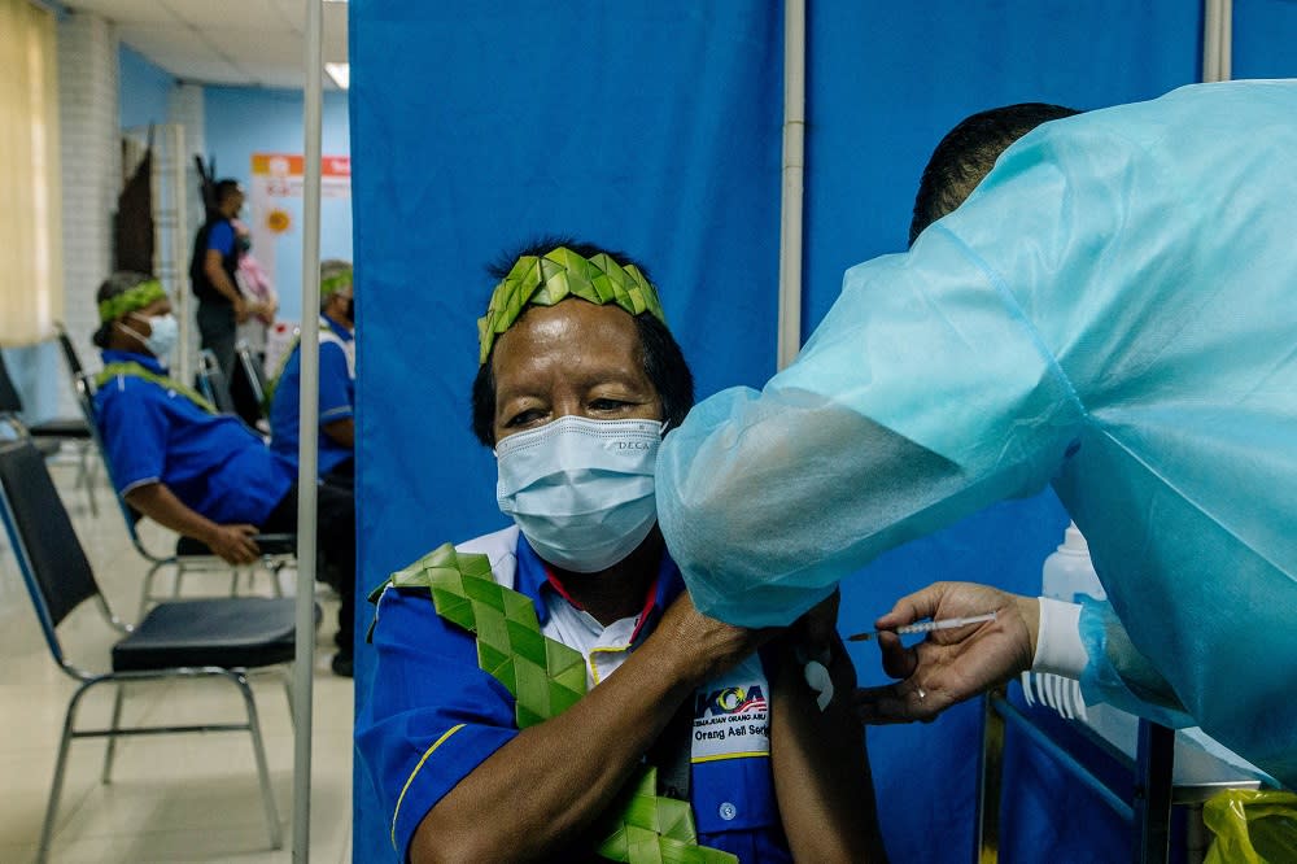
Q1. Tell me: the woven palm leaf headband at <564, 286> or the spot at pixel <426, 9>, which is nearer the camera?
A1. The woven palm leaf headband at <564, 286>.

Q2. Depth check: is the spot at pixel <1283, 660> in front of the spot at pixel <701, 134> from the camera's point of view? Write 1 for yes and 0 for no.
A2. 1

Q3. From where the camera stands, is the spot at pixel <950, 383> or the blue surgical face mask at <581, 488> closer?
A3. The spot at pixel <950, 383>.

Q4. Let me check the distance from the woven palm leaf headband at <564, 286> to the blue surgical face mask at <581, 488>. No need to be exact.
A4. 19 centimeters.

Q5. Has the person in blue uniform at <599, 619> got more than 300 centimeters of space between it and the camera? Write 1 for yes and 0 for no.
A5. 0

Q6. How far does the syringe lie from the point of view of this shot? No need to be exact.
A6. 139 centimeters.

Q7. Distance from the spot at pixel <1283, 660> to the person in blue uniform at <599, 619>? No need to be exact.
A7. 60 centimeters.

